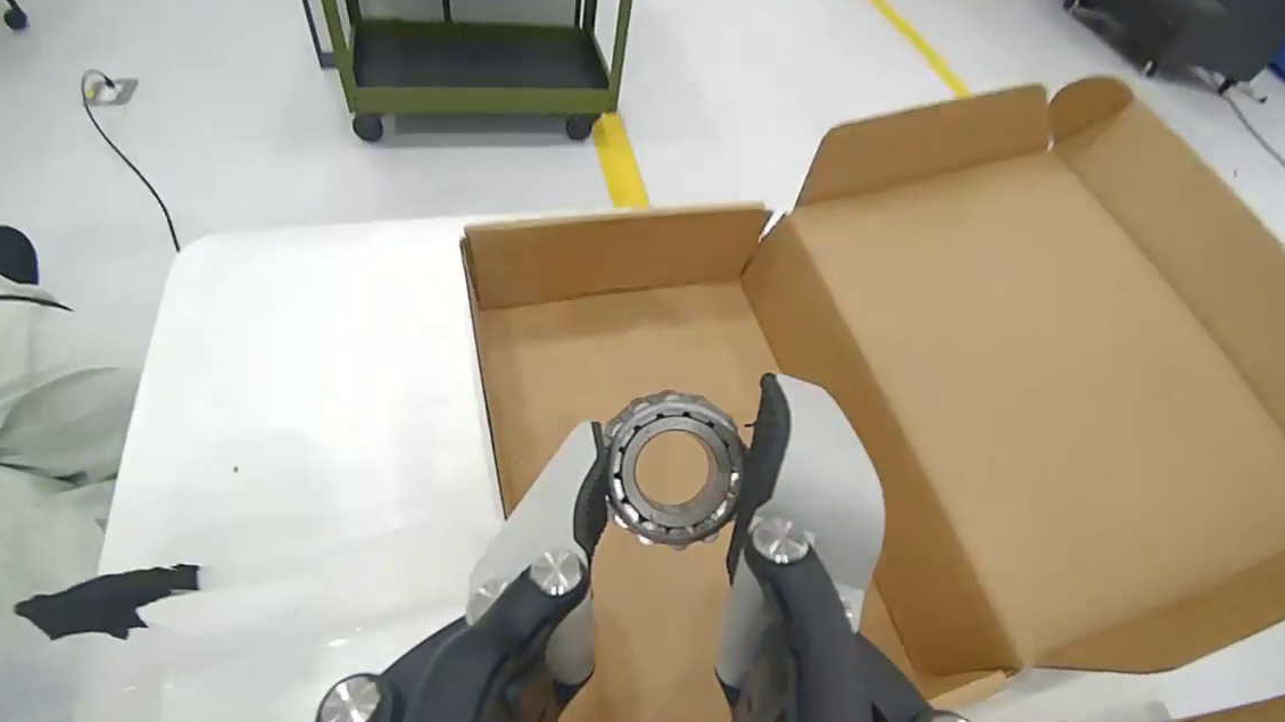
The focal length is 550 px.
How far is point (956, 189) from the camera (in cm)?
36.3
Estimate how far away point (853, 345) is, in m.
0.325
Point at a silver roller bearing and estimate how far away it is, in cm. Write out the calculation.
Pixel: (685, 522)
Edges: (671, 391), (679, 548)
Size in the image = √((679 − 671)² + (548 − 391)²) = 157 px
Real size ≈ 3.5 cm
Distance = focal length × real size / size in the image = 550 × 3.5 / 157 = 12.3 cm
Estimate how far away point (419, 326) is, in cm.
37.0
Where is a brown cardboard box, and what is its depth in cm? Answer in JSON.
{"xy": [1129, 439], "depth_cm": 27.7}
